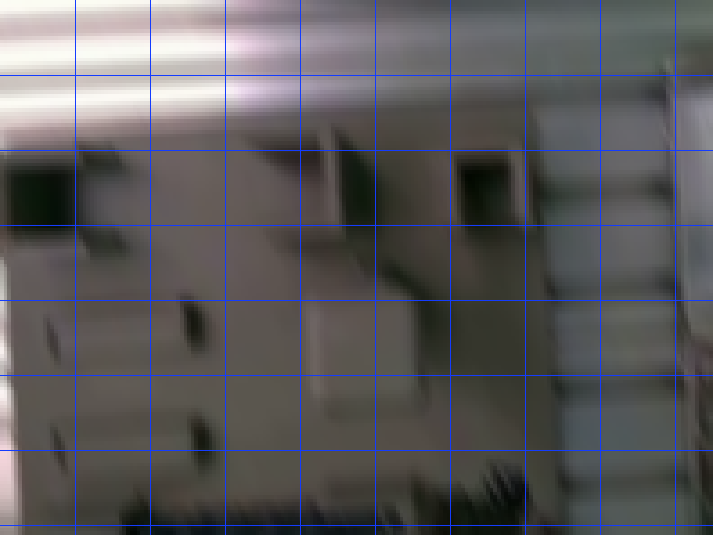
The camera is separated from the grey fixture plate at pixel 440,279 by 372 millimetres.
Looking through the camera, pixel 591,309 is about 376 millimetres away.
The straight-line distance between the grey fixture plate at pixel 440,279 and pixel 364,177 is 51 millimetres.
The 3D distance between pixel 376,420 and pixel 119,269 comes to 120 millimetres.
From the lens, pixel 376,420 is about 377 millimetres away.
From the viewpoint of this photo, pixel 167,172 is 374 millimetres away.
